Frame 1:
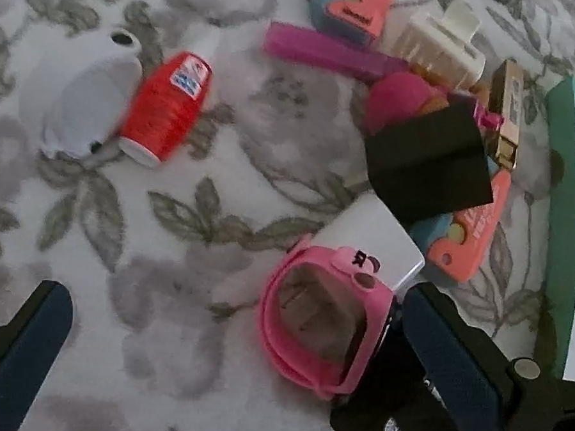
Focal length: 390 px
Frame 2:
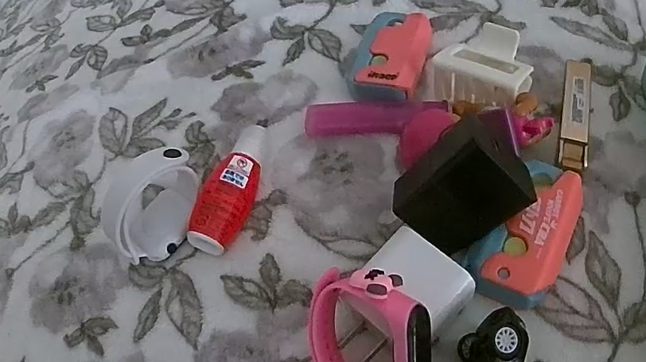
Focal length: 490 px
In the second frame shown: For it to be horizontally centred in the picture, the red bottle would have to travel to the right.
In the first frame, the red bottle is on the left.
